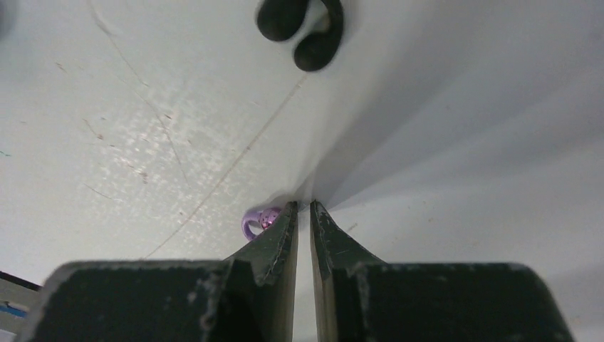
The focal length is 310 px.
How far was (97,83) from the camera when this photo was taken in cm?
11.8

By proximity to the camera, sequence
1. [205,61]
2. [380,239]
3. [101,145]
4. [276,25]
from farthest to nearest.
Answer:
[380,239]
[101,145]
[205,61]
[276,25]

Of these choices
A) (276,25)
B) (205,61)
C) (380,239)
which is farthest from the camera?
(380,239)

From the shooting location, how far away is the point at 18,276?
235 millimetres

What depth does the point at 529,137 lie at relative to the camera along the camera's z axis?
0.114 metres

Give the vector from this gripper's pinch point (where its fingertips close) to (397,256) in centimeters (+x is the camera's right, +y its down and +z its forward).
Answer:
(5.3, 3.0, 2.2)

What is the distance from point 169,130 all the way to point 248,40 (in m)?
0.054

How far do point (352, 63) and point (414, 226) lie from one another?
0.294ft

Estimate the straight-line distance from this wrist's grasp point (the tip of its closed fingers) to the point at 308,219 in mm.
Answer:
12

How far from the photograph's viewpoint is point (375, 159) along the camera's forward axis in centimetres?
12.8

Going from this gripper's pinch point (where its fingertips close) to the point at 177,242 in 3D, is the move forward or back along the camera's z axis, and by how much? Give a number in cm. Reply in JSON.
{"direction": "forward", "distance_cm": 3.4}

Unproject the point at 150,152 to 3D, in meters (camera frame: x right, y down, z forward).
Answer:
(-0.070, -0.009, 0.139)

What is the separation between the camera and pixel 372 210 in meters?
0.148

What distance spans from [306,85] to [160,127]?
0.066 metres

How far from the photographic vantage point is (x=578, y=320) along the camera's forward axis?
19.5 cm

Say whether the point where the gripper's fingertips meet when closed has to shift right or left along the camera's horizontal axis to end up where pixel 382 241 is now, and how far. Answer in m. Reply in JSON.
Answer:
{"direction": "right", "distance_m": 0.042}

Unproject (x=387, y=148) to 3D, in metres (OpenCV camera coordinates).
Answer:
(0.034, -0.010, 0.124)

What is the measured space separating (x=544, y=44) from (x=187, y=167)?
5.59 inches

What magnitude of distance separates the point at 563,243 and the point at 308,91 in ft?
0.484

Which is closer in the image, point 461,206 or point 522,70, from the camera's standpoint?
point 522,70

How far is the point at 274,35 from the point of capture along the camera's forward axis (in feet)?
0.291

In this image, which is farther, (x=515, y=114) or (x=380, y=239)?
(x=380, y=239)

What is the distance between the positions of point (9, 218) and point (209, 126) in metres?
0.159

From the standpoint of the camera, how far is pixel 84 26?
0.104 m

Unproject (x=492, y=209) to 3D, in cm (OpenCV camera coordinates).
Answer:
(8.7, 1.7, 14.0)

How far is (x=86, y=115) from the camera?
0.128m
